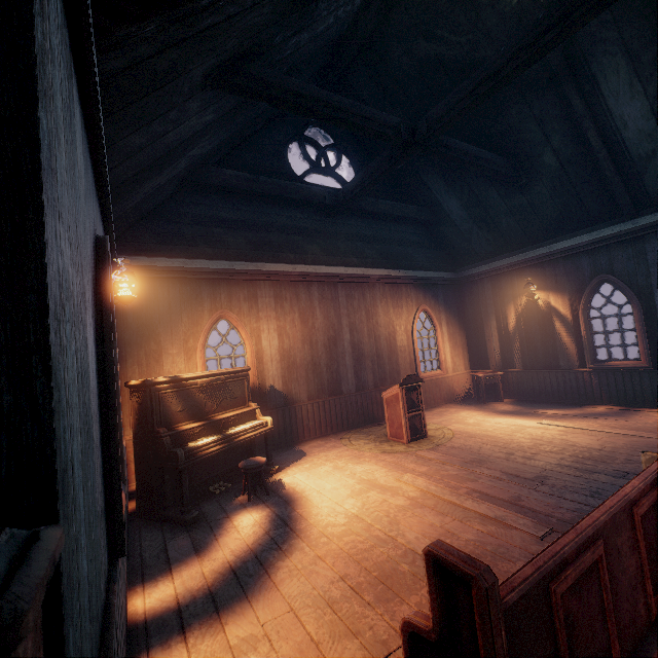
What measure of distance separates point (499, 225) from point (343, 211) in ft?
14.6

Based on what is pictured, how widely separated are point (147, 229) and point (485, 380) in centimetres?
931

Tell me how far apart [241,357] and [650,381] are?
4814 centimetres

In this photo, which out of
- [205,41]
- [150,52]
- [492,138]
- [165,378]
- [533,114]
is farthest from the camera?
[492,138]

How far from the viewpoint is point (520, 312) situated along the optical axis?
9.46m

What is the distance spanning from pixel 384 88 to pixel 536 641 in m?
9.85

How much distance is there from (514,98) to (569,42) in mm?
1121

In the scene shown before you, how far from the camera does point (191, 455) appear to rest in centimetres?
438

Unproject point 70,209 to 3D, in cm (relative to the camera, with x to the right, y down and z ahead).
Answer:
(-103, -48, 131)

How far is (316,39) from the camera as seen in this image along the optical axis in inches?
240

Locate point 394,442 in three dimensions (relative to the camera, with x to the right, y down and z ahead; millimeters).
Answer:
(1319, 2294, 6645)

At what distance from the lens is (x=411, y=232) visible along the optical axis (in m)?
10.3

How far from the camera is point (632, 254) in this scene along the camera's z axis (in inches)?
288

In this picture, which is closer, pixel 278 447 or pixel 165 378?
pixel 165 378

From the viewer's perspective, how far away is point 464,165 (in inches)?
273

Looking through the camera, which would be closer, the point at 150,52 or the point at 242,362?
the point at 150,52

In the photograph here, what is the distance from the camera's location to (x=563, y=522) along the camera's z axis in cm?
334

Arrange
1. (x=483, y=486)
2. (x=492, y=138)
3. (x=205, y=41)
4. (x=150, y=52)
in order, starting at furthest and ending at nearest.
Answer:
(x=492, y=138)
(x=483, y=486)
(x=205, y=41)
(x=150, y=52)

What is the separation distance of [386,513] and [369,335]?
543 cm

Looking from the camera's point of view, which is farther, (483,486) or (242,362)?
(242,362)

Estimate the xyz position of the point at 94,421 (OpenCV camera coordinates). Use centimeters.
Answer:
(-117, 46, 164)

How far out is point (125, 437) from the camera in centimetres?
583

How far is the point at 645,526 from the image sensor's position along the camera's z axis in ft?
5.40
